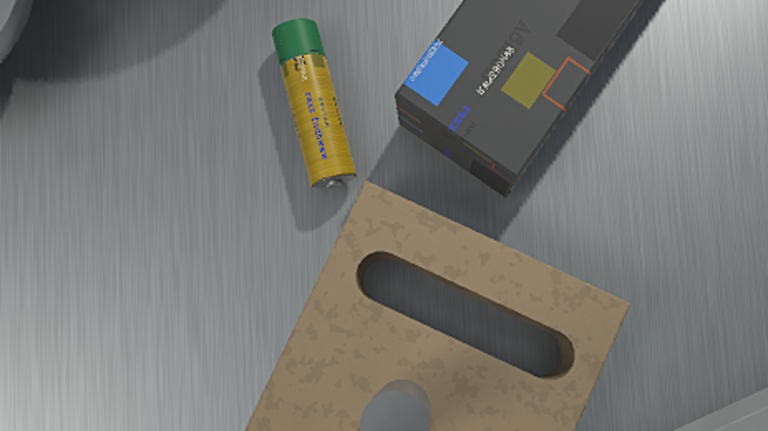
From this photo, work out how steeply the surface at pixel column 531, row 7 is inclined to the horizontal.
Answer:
0 degrees.
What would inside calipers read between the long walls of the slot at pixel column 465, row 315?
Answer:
0.014 meters.
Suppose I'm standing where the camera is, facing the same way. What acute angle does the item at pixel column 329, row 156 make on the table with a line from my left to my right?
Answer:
75 degrees.
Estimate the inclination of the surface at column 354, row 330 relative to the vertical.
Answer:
90 degrees.
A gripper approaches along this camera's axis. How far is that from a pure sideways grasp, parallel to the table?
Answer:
81 degrees.
